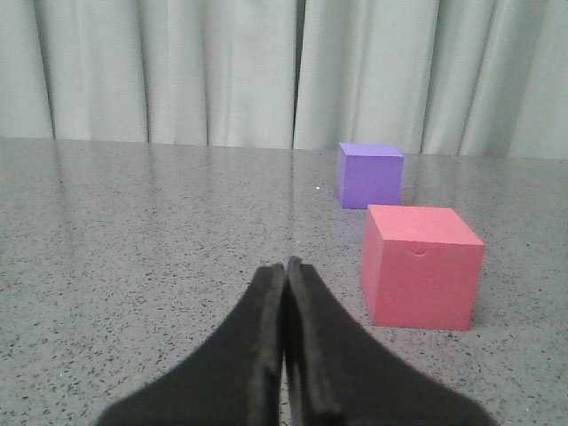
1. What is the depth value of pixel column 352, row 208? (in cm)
47.1 cm
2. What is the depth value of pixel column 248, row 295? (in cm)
10.2 cm
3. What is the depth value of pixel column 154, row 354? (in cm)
24.4 cm
